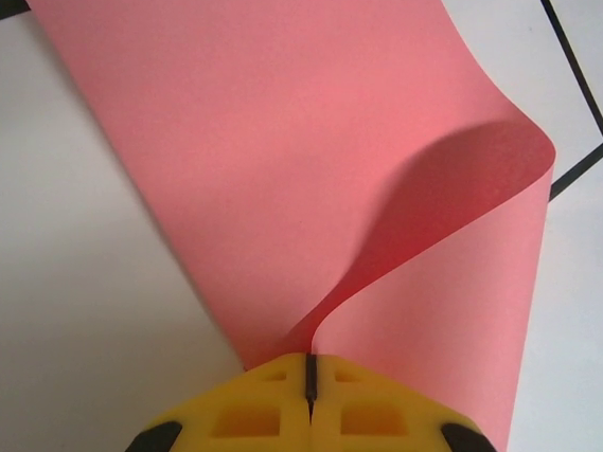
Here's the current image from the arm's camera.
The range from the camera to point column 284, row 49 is 10 centimeters.
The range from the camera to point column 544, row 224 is 12 centimeters.
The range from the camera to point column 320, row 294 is 10 centimeters.
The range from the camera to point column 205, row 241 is 9 centimeters.
